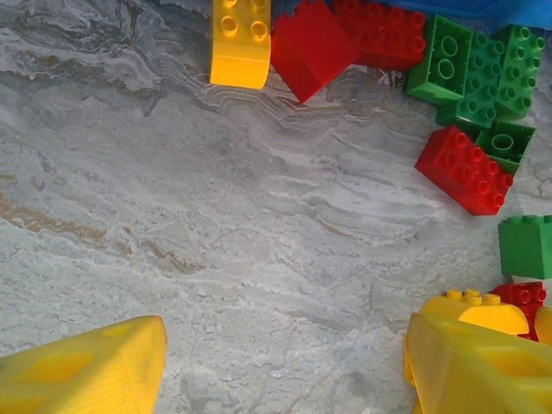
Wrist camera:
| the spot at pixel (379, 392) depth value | 22 cm. |
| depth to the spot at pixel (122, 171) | 18 cm. |
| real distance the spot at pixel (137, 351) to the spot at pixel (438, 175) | 21 cm. |
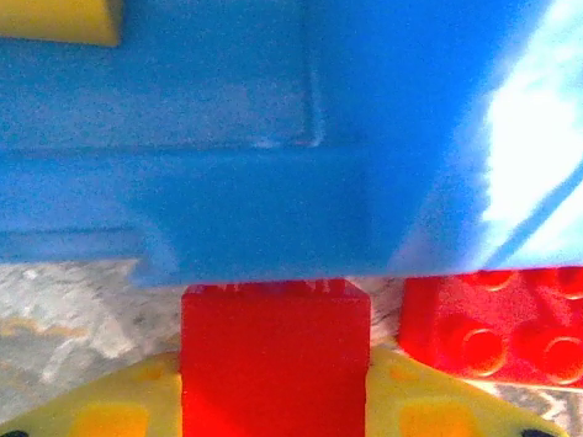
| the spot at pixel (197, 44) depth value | 11 cm. |
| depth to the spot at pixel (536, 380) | 10 cm. |
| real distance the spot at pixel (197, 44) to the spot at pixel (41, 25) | 3 cm. |
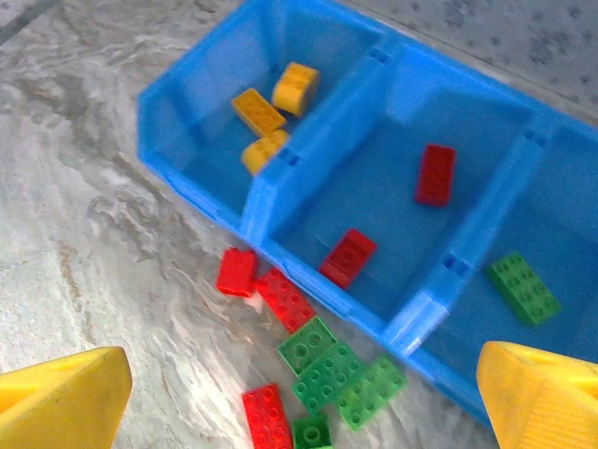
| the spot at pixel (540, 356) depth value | 8 cm. |
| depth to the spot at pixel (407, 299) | 29 cm. |
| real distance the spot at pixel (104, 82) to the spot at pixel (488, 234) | 50 cm. |
